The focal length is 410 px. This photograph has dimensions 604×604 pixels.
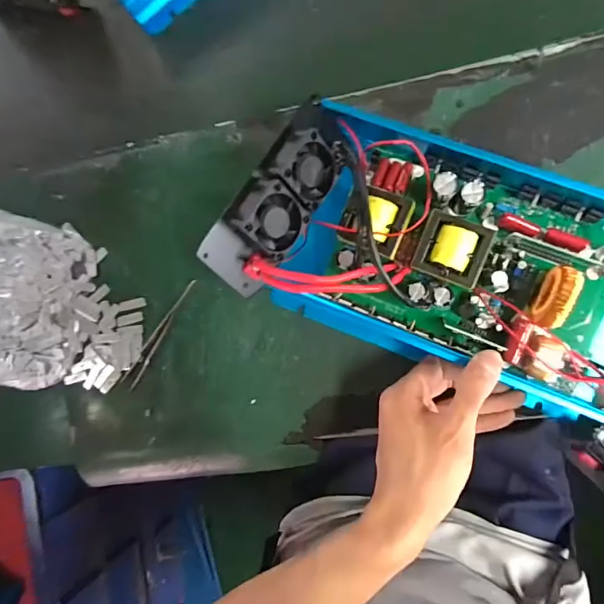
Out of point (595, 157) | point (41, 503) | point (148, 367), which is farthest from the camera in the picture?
point (41, 503)

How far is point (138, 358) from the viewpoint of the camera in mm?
382

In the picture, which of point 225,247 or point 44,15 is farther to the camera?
point 44,15

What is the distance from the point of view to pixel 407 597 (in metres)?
0.33

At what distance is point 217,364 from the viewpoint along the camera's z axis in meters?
0.37

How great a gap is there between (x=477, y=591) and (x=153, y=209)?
1.446ft

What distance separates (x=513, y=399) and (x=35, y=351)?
423 millimetres

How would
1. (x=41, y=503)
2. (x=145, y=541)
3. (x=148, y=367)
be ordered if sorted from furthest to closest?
(x=145, y=541)
(x=41, y=503)
(x=148, y=367)

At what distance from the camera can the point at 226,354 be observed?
372 mm

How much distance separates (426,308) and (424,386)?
62mm

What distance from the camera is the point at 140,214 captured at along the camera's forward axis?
1.231 feet

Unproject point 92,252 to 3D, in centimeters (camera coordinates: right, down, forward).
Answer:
(-19.0, -4.3, 39.8)

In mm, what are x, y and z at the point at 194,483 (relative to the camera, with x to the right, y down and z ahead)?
(-234, 404, 924)

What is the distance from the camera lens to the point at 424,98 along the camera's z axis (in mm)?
328

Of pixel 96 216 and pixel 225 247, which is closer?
pixel 225 247

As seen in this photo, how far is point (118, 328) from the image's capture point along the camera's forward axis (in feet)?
1.28

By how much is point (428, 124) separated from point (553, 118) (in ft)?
0.31

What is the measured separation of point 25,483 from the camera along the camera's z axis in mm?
580

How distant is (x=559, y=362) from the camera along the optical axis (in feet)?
0.86

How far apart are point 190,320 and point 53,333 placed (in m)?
0.13

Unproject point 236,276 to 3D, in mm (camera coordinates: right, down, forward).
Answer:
(-43, -16, 288)

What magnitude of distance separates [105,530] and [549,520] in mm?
648

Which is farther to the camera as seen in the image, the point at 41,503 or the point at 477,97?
the point at 41,503
